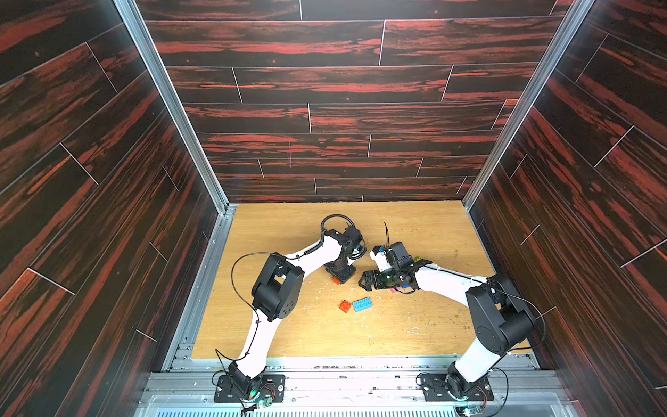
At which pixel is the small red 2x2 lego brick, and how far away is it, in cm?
(344, 305), 90.1 cm
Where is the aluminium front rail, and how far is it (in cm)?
(316, 381), 77.0 cm
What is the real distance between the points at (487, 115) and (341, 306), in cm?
85.8
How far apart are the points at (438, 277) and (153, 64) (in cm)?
100.5
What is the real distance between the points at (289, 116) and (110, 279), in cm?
71.2
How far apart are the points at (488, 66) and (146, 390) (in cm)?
142.9
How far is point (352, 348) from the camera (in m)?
0.833
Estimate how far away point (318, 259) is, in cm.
63.9
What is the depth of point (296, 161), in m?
1.058
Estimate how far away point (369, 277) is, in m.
0.848
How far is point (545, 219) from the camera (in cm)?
79.2
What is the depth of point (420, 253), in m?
1.051
